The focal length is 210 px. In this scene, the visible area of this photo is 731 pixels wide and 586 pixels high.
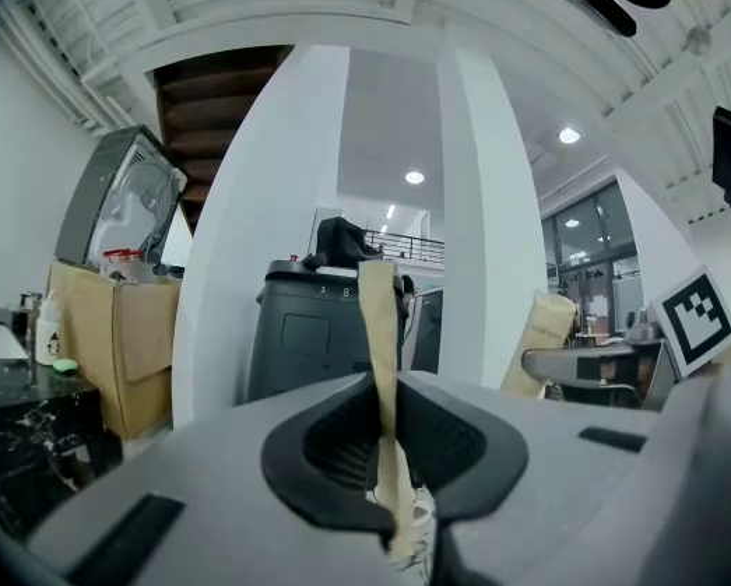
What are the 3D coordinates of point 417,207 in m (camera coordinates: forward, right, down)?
(5.924, 1.546, -2.588)

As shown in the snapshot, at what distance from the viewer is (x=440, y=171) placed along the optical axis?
4.54 metres

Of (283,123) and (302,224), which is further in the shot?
(302,224)

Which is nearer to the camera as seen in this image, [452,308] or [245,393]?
[452,308]

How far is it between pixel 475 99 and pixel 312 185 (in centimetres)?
149.1

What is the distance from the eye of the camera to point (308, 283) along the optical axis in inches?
27.56

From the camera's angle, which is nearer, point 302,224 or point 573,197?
point 302,224

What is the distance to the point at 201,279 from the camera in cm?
58.7

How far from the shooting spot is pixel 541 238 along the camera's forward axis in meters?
0.45

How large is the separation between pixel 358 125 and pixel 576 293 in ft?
21.97

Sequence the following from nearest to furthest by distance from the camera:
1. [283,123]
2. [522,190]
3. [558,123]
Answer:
[522,190] → [283,123] → [558,123]

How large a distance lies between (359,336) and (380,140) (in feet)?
15.71

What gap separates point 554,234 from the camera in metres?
4.55

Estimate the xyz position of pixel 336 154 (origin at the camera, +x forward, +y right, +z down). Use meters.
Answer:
(2.599, -0.449, -1.929)

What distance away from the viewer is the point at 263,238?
0.94 m

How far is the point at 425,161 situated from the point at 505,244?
5.05 m

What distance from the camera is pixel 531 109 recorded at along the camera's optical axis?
2.40 metres

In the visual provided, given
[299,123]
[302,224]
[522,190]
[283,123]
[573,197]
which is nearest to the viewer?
[522,190]

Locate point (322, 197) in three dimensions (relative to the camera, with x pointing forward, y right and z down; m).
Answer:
(2.227, -0.505, -1.063)

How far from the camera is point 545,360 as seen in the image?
0.15 metres

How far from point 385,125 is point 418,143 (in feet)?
2.82

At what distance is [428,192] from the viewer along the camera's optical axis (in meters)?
5.29

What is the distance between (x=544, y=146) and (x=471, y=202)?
17.382 feet
